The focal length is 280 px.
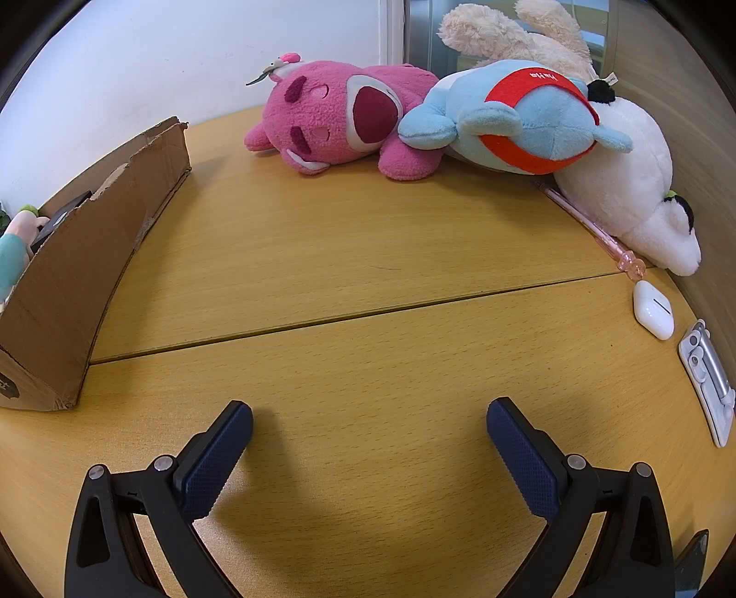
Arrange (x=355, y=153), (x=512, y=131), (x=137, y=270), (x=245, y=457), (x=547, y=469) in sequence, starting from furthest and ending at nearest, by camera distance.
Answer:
(x=355, y=153)
(x=137, y=270)
(x=512, y=131)
(x=245, y=457)
(x=547, y=469)

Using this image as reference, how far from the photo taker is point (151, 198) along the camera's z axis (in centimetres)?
19.3

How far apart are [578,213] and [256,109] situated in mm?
713

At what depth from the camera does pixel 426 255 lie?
0.559 feet

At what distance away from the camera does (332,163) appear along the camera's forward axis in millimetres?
235

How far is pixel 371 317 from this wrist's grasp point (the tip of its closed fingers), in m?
0.040

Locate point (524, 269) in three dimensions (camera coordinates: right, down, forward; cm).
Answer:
(10.1, -3.2, 16.5)

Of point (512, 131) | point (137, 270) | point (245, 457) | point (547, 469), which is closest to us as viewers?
point (547, 469)

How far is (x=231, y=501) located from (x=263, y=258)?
141mm

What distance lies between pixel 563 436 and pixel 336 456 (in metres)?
0.104

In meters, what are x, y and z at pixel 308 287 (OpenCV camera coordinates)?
(-0.034, -0.018, 0.156)

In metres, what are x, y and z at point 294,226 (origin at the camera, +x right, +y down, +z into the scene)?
(-0.053, -0.066, 0.190)

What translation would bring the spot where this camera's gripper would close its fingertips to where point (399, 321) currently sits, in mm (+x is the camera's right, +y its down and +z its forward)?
(14, -36, 13)

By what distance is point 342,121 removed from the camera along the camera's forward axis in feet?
0.608

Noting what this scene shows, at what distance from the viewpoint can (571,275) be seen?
16.3cm

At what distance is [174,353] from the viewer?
131mm

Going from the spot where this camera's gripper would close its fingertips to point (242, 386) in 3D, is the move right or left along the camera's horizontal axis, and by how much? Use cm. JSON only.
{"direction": "left", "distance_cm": 6.0}

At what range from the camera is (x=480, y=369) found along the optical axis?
0.412 feet

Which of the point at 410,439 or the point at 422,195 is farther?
the point at 422,195

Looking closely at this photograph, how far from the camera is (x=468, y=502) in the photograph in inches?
3.58

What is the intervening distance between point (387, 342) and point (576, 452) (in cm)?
11.0

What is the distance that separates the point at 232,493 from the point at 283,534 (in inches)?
1.07

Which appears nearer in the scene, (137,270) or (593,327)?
(593,327)

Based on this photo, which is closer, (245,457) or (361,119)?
(245,457)

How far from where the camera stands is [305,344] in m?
0.135

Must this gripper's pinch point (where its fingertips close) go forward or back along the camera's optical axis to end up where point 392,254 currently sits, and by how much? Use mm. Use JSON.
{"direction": "forward", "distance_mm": 42}

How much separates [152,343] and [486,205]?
26.2 cm
